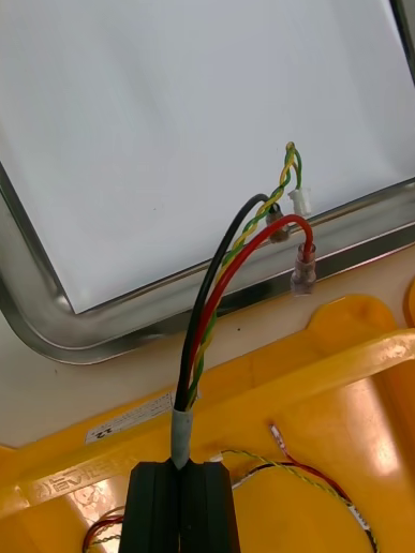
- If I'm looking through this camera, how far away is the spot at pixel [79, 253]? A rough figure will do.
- Depth: 23 centimetres.
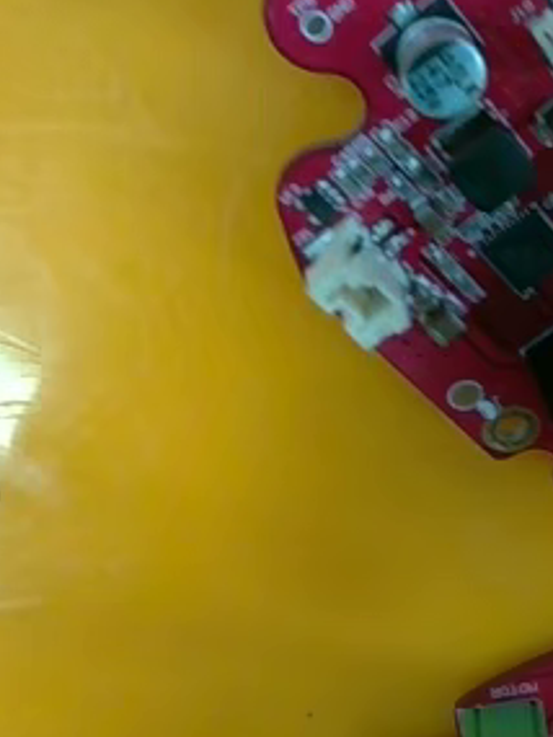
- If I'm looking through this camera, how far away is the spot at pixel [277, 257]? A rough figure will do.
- Depth: 10 centimetres.
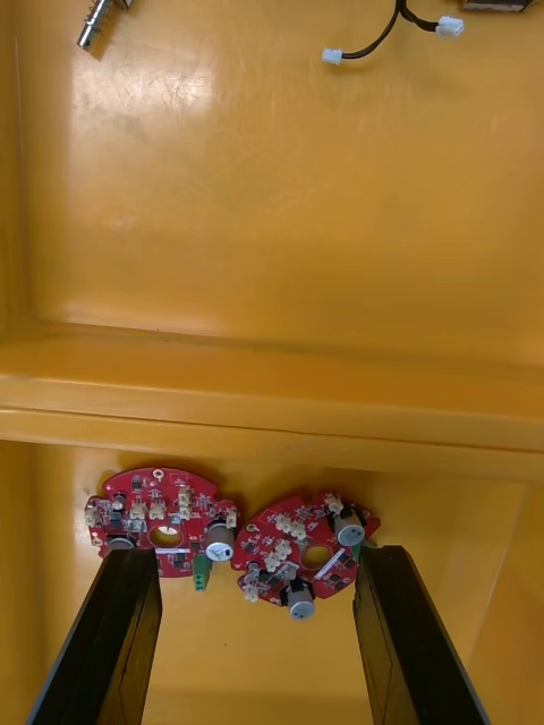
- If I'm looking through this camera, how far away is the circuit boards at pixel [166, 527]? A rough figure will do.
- Depth: 26 centimetres.
